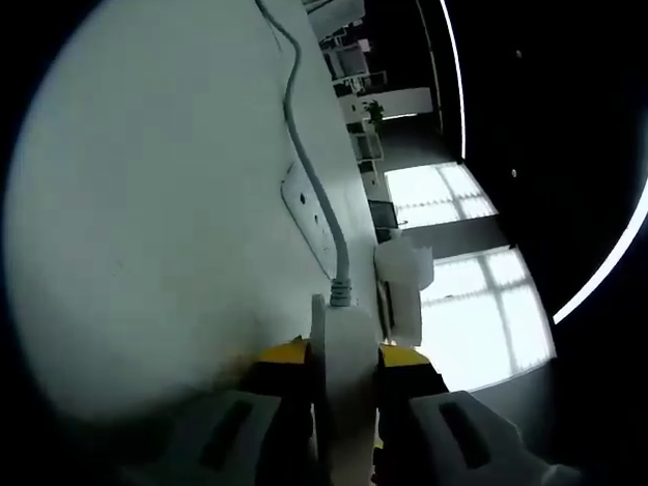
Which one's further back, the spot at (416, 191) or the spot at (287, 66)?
the spot at (416, 191)
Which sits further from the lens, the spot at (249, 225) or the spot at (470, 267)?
the spot at (470, 267)
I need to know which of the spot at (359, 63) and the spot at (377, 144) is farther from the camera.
the spot at (377, 144)
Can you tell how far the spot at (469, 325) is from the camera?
1.96 m
